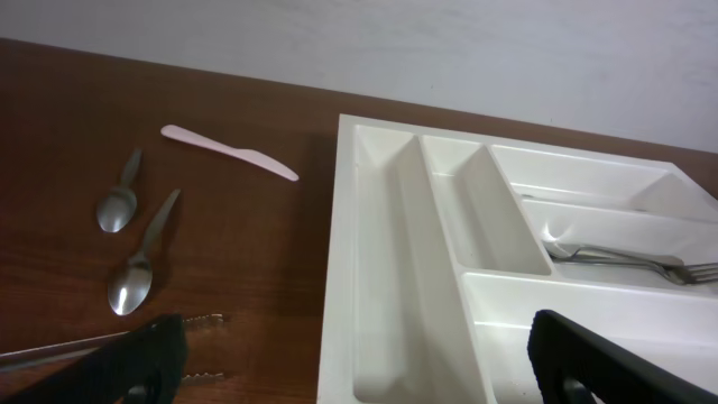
Q1. Is the target, the spoon at x=130, y=281, left or right of where the fingers are?
A1. left

Q2. Depth estimate for the spoon at x=130, y=281, please.
A2. 254 mm

